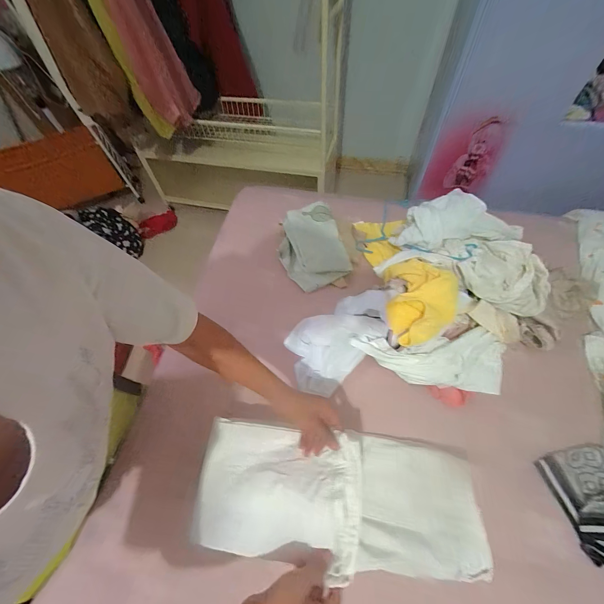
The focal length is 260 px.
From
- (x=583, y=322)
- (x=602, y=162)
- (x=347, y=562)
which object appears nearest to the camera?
(x=347, y=562)

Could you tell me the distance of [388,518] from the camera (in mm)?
485

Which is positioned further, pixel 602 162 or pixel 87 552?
pixel 602 162

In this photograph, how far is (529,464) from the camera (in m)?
0.536

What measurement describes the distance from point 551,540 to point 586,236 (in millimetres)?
773

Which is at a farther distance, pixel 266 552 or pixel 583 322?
pixel 583 322

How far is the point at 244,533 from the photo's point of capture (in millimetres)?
415

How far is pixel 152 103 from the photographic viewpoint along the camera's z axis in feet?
3.767

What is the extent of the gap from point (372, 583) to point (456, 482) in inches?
9.85

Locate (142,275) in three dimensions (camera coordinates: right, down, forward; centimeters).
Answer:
(-20.8, -3.4, 33.7)

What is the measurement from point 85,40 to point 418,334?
1505 mm

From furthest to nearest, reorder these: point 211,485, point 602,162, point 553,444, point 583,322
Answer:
point 602,162 > point 583,322 > point 553,444 > point 211,485

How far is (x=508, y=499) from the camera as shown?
20.91 inches

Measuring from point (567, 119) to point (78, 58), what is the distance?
198.9 cm

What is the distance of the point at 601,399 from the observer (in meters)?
0.566

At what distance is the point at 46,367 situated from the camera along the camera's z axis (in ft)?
0.723

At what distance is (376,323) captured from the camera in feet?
2.043

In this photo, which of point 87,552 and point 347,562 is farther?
point 87,552

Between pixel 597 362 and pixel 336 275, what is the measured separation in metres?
0.650

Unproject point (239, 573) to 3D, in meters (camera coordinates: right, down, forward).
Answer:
(-0.114, 0.497, 0.472)

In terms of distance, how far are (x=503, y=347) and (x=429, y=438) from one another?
0.280 meters

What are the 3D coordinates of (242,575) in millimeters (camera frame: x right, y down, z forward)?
(-109, 498, 470)

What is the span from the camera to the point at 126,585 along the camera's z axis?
452mm
